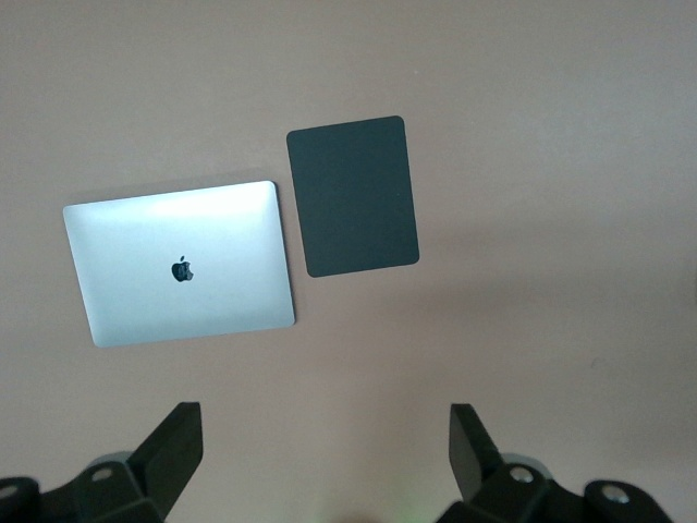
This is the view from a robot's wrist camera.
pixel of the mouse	can't see any mouse
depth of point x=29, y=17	558 millimeters
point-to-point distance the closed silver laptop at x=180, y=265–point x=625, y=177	652 millimeters
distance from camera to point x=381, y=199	599 millimeters
